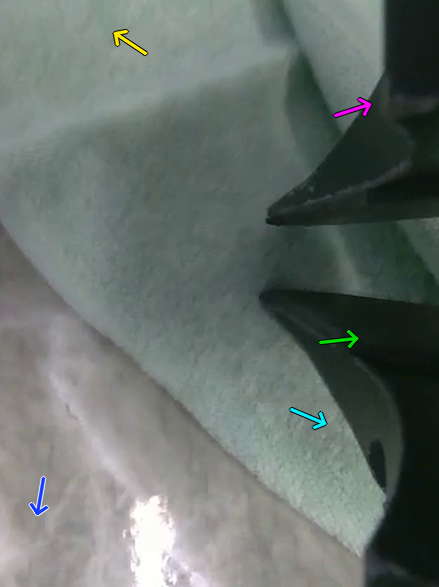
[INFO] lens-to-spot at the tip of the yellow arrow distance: 146 mm
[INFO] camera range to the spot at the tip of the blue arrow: 119 mm
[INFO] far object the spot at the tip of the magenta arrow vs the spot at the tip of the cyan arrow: the spot at the tip of the cyan arrow
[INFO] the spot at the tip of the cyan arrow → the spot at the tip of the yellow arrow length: 120 mm
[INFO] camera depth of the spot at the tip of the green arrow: 90 mm
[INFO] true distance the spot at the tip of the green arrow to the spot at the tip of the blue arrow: 77 mm
